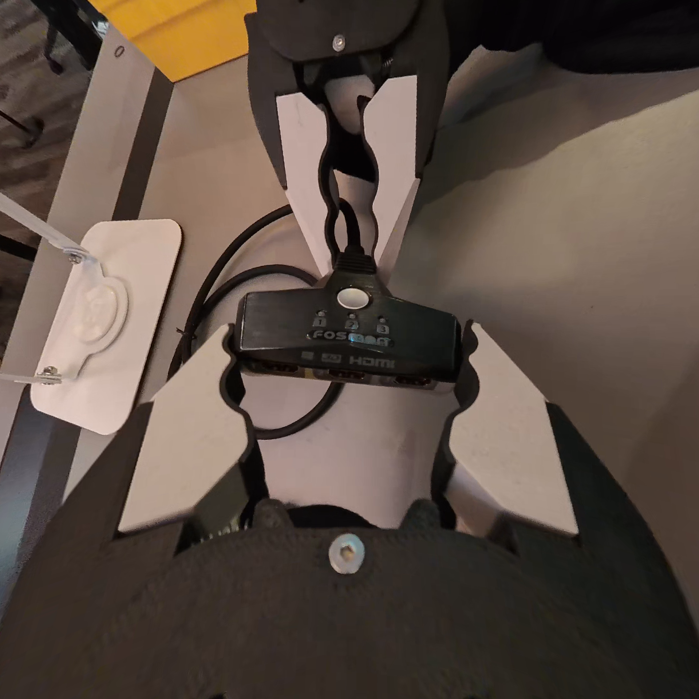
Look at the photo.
Operator: which one is more distant the black HDMI switch at pixel [287, 321] or the point at [520, 477]
Robot: The black HDMI switch at pixel [287, 321].
Operator: Work out how far the point at [2, 508] is from the camera's viewpoint. Answer in millimetres. A rough figure will do.
Robot: Approx. 313 millimetres.
Operator: How far would I have to move to get from the point at [473, 492] to the point at [2, 508] in a straight line, in millimetres? A rough figure will do.
Robot: Approx. 490 millimetres.
